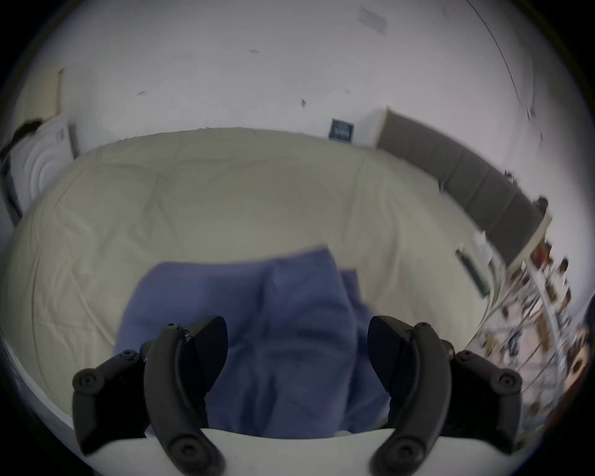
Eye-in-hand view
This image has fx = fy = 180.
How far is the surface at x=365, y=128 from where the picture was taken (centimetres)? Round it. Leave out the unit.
107
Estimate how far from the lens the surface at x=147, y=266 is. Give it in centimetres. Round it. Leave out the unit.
17
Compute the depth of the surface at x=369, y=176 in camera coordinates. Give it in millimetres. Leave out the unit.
559
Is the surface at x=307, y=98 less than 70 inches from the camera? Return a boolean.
true
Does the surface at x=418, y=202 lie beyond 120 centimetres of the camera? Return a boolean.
false
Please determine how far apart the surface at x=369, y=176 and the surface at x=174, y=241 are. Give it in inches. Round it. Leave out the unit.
23
